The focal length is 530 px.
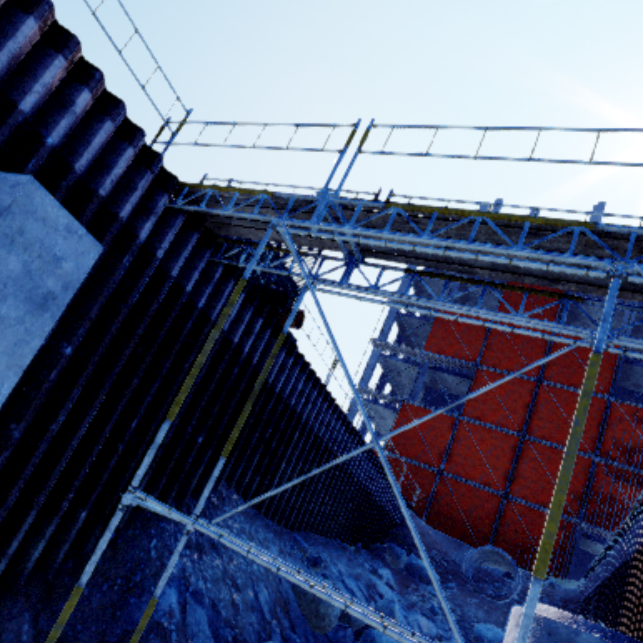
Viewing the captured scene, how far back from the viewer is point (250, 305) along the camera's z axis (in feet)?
36.5

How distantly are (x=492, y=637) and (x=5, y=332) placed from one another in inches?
820

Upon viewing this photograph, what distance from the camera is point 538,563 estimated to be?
175 inches

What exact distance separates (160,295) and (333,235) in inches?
136

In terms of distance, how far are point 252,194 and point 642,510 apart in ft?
37.0

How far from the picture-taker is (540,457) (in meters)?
34.9

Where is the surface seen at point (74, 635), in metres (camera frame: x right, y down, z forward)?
(-3.65, 4.62, 7.44)

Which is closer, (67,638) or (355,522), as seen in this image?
(67,638)

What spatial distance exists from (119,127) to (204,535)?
767 centimetres

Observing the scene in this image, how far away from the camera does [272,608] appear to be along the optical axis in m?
10.9

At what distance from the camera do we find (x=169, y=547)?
9379 millimetres

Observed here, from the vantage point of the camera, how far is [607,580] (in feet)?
52.7

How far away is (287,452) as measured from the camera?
14141 millimetres

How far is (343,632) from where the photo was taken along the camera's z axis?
512 inches

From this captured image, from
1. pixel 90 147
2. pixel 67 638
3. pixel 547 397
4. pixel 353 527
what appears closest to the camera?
pixel 90 147

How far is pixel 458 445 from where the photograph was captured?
36.6 meters

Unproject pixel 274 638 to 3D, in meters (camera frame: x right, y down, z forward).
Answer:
(-0.97, 6.18, 10.32)

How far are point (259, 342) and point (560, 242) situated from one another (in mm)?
6894

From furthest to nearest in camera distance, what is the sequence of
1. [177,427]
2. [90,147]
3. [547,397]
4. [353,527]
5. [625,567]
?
[547,397]
[353,527]
[625,567]
[177,427]
[90,147]

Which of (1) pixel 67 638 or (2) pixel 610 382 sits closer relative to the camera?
(1) pixel 67 638

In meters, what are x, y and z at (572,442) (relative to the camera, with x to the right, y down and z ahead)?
(2.10, 1.03, 4.84)

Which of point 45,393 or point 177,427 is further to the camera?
point 177,427

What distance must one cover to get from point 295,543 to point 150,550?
6.66 meters
